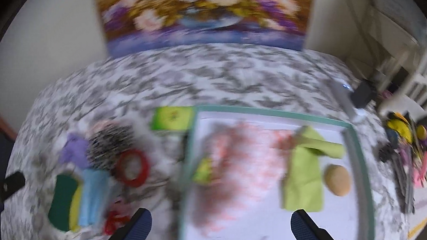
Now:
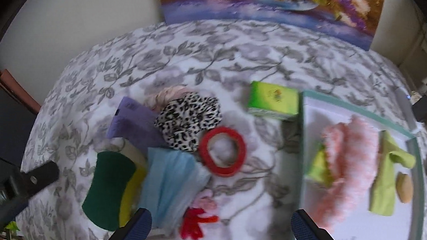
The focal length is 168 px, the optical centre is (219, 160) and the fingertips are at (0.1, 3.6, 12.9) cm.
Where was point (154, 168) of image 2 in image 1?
[85, 184]
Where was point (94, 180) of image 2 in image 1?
[54, 196]
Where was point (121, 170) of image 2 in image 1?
[69, 187]
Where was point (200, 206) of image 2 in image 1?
[115, 209]
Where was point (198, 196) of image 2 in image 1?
[112, 202]
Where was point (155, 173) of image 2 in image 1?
[86, 188]
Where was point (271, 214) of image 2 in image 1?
[171, 215]
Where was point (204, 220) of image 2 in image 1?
[117, 220]
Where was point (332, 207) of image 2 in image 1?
[212, 206]
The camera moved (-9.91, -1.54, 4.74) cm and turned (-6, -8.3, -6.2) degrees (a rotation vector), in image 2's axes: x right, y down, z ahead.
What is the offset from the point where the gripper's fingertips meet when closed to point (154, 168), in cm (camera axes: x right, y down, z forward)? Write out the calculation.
Match in image 1: (85, 184)
Lens distortion: too large to triangulate
Depth ≈ 16.5 cm
Right of the camera ≈ -6.8 cm
Down from the camera ≈ 0.9 cm
From the fingertips = (right, down, depth) - fingertips = (-6.8, 0.9, 16.5) - (0.1, 3.6, 12.9) = (-6.9, -2.7, 3.6) cm
Would closing now pinch that exact spot? no
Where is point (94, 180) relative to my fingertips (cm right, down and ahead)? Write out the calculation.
Match in image 1: (54, 196)
Lens distortion: too large to triangulate
Depth ≈ 17.4 cm
Right of the camera ≈ -16.5 cm
Down from the camera ≈ 2.6 cm
From the fingertips = (right, down, depth) - fingertips = (-16.5, 2.6, 17.4) - (0.1, 3.6, 12.9) = (-16.6, -1.0, 4.5) cm
Would closing now pinch that exact spot? no
